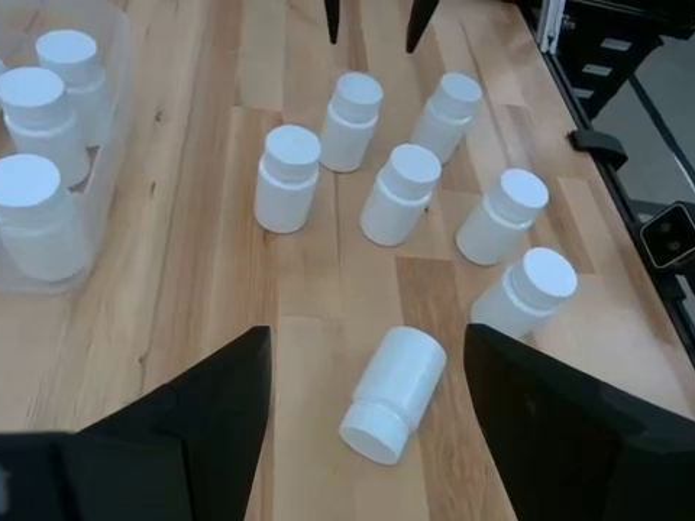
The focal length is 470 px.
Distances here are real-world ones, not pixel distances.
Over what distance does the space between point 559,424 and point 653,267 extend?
16.15 inches

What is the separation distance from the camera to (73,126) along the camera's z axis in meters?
0.290

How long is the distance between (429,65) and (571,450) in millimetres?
513

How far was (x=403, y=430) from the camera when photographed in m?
0.251

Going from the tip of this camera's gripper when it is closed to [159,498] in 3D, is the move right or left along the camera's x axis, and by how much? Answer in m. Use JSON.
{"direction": "left", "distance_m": 0.027}

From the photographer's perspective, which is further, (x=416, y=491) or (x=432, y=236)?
(x=432, y=236)

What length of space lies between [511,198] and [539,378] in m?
0.262

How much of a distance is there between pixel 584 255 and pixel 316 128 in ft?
0.839

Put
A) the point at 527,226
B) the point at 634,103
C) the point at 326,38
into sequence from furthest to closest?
the point at 634,103 > the point at 326,38 > the point at 527,226

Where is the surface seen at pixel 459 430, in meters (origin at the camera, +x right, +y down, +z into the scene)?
(0.069, 0.105, 0.291)

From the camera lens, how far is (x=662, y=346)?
1.214ft

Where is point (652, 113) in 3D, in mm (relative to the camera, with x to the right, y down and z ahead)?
(1462, -705, 2295)

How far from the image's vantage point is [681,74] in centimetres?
260.8

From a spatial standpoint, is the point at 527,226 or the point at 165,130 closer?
the point at 527,226

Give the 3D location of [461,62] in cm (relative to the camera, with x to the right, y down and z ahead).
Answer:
(12.8, -22.3, 53.5)

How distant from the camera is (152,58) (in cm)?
41.7

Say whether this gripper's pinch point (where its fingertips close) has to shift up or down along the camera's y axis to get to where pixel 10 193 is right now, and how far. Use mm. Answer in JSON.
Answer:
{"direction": "up", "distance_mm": 54}

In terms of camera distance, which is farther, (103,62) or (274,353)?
(103,62)

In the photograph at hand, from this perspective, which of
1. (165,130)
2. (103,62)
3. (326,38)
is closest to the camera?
(165,130)

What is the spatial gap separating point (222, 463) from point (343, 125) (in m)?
0.312

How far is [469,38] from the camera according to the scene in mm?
573

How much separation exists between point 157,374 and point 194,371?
0.687 feet

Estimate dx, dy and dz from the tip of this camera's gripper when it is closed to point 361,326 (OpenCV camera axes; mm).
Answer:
(3, 24, 206)

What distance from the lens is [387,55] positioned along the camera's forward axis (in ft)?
1.671

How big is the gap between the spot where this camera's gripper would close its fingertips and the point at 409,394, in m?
0.158

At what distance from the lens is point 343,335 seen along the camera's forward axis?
0.308m

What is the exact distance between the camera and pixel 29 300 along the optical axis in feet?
0.885
